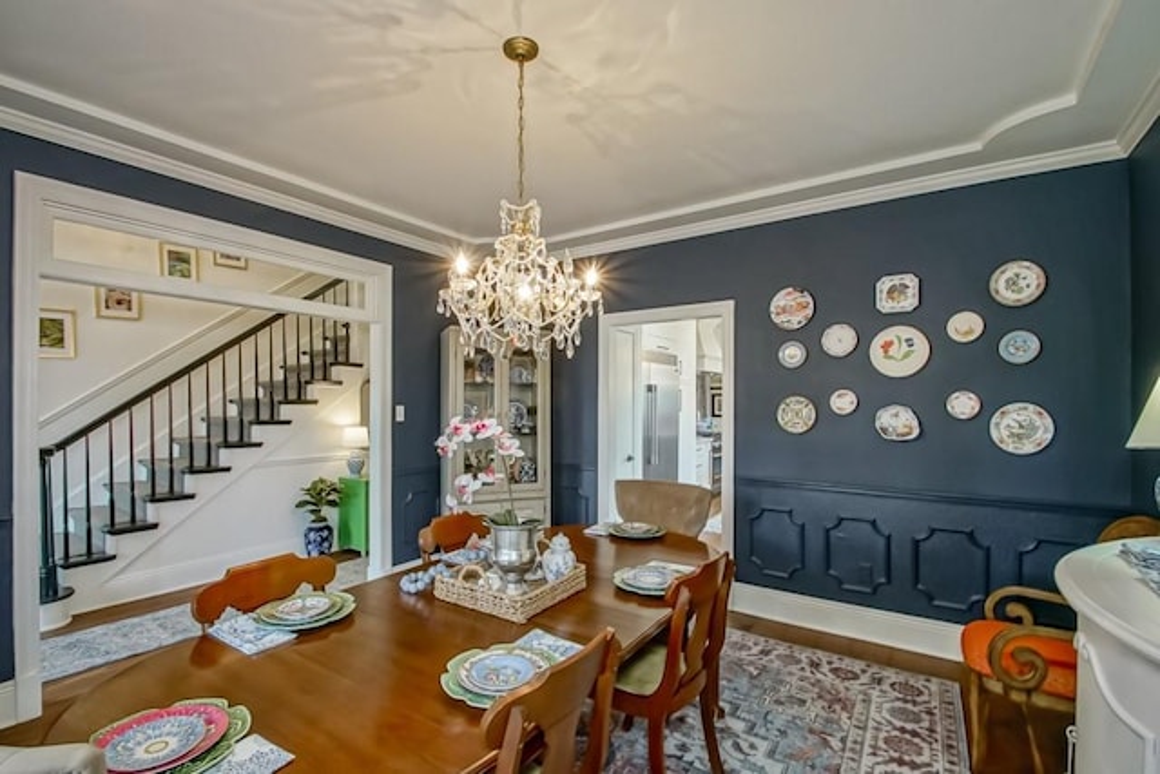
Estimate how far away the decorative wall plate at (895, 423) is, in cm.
312.0
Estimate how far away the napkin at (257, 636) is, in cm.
151.3
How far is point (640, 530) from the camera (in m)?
2.69
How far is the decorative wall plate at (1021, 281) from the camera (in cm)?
280.7
